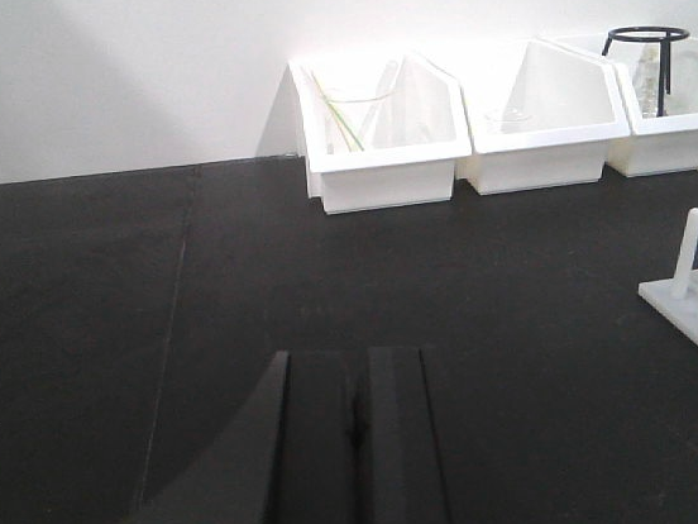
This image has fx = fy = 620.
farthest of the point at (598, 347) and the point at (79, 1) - The point at (79, 1).
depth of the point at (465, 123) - 59 centimetres.
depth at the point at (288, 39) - 73 centimetres.
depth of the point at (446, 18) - 75 centimetres.
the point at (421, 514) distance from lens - 8 centimetres.
